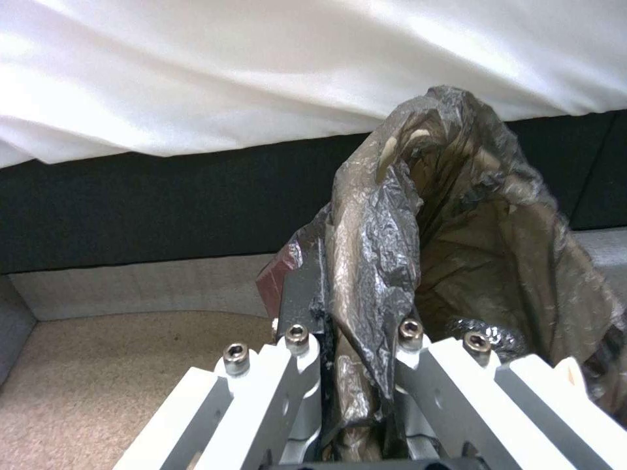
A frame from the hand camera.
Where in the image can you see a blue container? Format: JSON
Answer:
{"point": null}
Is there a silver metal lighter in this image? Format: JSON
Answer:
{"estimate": false}
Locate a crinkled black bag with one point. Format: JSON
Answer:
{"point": [483, 215]}
